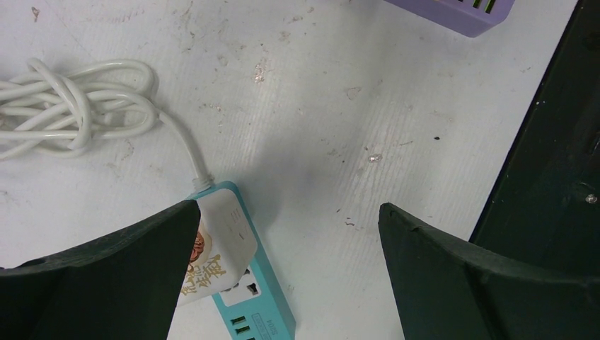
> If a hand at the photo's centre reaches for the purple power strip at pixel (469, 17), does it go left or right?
right
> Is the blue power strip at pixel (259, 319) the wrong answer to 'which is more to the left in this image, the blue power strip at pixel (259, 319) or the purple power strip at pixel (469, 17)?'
no
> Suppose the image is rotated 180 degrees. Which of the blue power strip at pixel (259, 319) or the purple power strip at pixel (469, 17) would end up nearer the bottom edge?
the purple power strip
